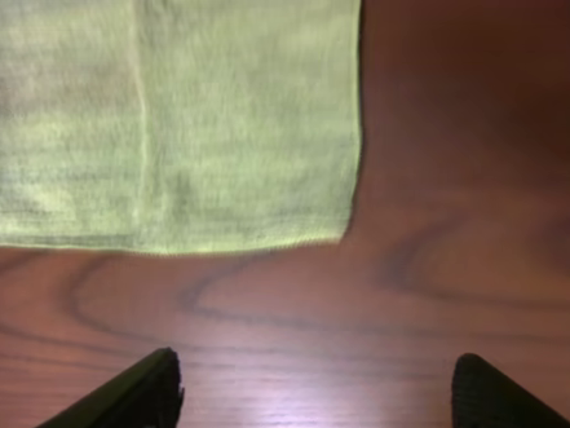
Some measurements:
Up-down offset from the TCP line to the green cloth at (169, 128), per the wrist camera, in cm?
Answer:
Up 1.7 cm.
For the green cloth, what's the left/right correction for the gripper, in cm?
Answer:
Left 9.9 cm.
How far in front of the end effector tip, along its axis, is the green cloth, in cm?
Answer:
21.2 cm.
